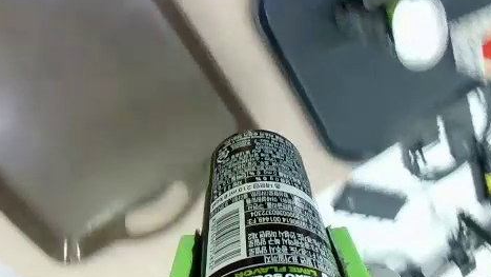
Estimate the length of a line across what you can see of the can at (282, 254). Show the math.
Actual size ≈ 4.4 cm
Edge pixels: (203, 254), (333, 254)
Apparent size = 333 − 203 = 130 px
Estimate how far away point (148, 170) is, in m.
0.39
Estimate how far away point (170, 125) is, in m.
0.37
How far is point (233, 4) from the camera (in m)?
0.34
